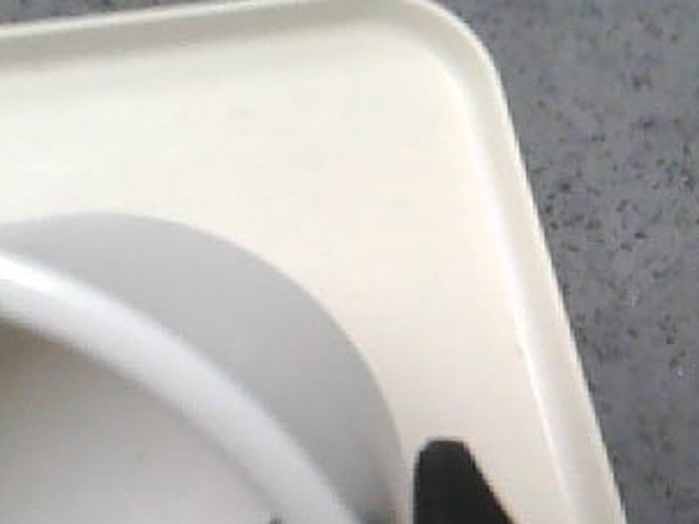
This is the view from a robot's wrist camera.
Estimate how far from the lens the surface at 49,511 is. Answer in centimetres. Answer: 16.6cm
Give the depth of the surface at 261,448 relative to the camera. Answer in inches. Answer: 3.5in
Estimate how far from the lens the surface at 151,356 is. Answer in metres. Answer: 0.087m
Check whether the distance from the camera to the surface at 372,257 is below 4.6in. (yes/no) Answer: No
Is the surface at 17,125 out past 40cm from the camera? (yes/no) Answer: No
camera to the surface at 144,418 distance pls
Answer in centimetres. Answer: 16.6cm
